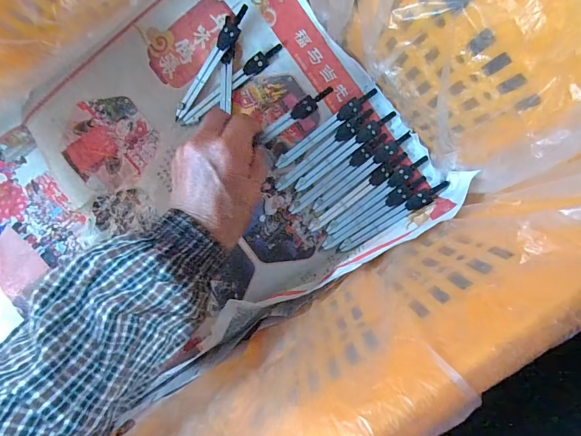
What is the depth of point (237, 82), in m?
0.318
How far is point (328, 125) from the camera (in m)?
0.320
